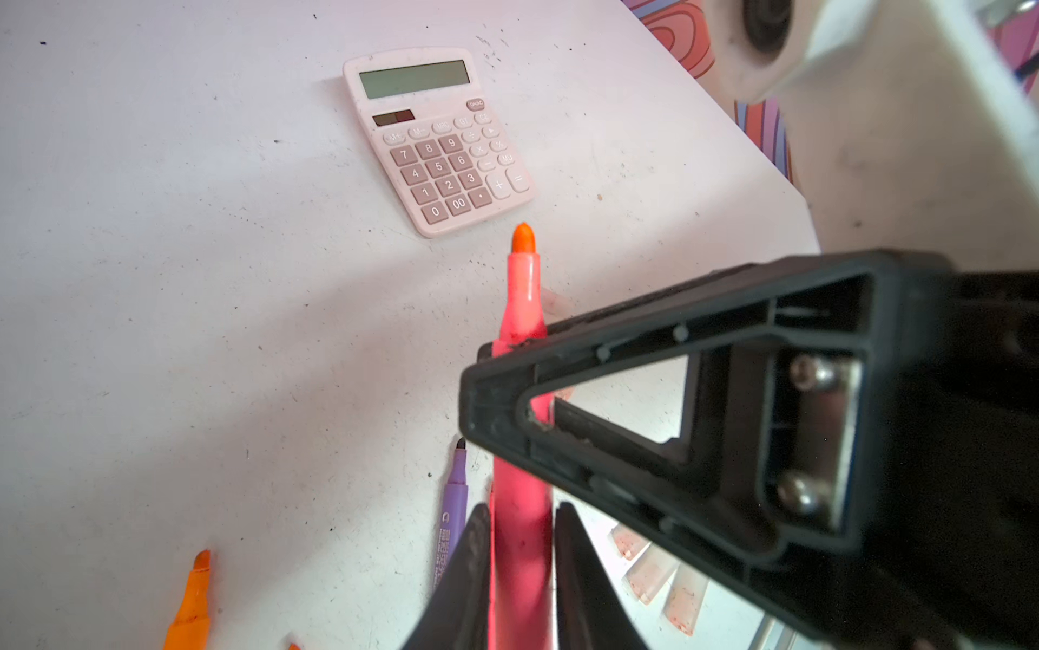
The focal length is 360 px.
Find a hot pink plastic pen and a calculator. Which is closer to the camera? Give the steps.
Hot pink plastic pen: at (521, 495), depth ≈ 8.3 cm
Calculator: at (445, 150), depth ≈ 30.5 cm
Comparison: 8.3 < 30.5
Closer to the camera: hot pink plastic pen
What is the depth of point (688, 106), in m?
0.505
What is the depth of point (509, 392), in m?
0.078
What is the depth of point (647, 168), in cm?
41.9
